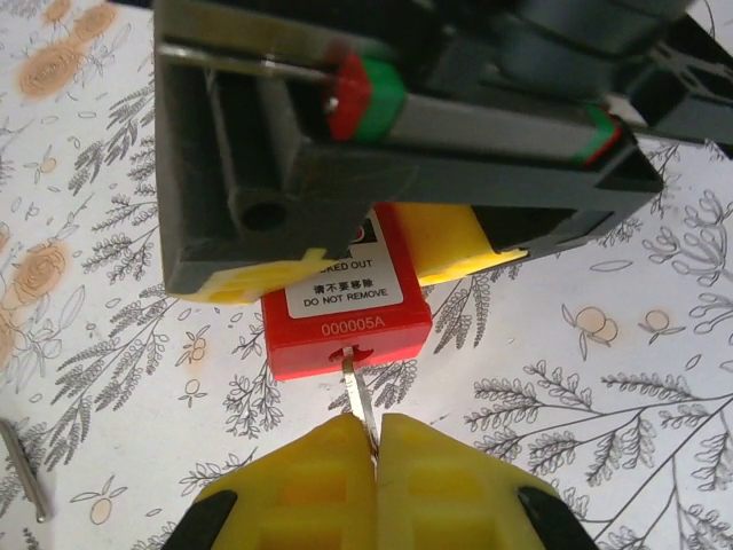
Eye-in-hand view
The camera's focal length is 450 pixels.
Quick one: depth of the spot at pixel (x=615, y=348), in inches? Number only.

5.7

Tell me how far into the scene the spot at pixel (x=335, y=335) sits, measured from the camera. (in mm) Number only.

98

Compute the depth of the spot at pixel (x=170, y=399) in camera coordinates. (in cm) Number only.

17.0

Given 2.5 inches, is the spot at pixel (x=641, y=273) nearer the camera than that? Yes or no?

No.

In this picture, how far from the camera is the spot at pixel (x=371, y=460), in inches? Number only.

2.9

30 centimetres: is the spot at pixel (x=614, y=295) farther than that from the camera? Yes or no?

No.

